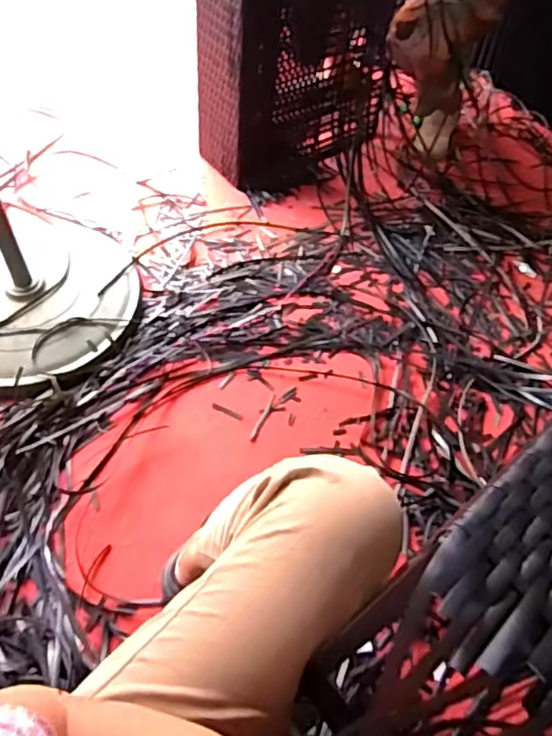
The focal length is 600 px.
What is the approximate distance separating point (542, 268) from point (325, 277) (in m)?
0.54

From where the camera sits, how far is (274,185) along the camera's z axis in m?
1.59

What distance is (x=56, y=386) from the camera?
43.56 inches

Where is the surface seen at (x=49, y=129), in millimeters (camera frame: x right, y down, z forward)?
(-653, -691, 1669)

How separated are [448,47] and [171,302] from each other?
86.2 cm

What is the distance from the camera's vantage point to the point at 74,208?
4.790ft

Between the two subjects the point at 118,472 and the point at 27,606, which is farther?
the point at 118,472

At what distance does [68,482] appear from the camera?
1.04m

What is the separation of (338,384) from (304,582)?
741mm

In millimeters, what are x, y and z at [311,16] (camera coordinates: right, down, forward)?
(86, -843, 1359)

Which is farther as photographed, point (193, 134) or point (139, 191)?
point (193, 134)

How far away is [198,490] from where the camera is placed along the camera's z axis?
3.443 feet

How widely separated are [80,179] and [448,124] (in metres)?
1.04

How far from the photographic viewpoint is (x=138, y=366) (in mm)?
1182

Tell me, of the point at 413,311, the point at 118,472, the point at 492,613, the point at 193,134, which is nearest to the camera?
the point at 492,613

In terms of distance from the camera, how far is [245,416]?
113.8 cm

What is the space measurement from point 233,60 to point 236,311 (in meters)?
0.56

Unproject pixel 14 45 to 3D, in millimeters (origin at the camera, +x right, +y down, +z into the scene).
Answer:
(-902, -1111, 1963)

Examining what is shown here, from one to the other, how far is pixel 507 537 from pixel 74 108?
73.31 inches

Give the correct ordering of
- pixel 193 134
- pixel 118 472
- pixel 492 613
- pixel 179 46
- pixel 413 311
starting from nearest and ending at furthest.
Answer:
pixel 492 613
pixel 118 472
pixel 413 311
pixel 193 134
pixel 179 46

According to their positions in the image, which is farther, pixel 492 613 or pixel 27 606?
pixel 27 606

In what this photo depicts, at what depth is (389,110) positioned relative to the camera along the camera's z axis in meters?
1.61

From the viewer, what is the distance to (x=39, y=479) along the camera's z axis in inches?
40.42
